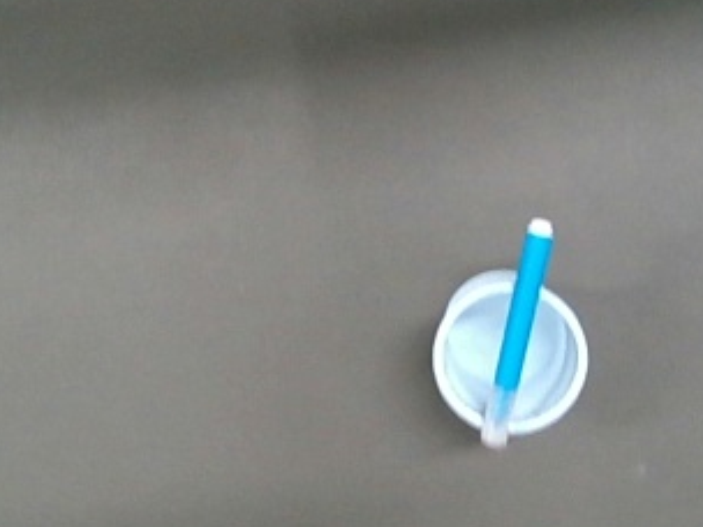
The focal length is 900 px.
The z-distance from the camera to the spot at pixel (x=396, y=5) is 24.8 inches.
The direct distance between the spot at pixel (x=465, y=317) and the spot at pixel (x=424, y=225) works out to 2.8 inches.
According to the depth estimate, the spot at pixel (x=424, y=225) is 25.0 inches from the camera.
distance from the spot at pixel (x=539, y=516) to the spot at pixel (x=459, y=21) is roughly 14.0 inches
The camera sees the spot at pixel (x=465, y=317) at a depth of 24.6 inches.
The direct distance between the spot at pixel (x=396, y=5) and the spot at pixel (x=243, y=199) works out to 6.9 inches.
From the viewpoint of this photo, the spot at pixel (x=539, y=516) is 25.0 inches away.
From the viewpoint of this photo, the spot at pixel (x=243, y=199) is 25.7 inches away.
